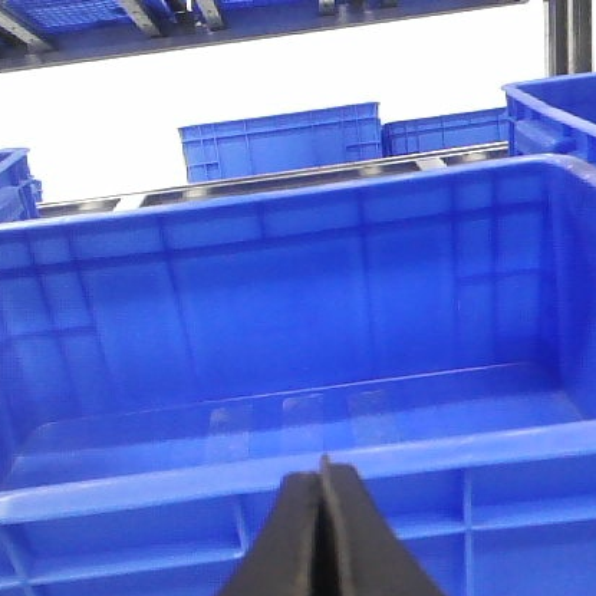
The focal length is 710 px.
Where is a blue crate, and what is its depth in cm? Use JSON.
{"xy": [332, 135], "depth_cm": 150.3}
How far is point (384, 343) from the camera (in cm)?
53.6
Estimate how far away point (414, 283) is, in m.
0.516
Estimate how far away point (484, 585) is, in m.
0.230
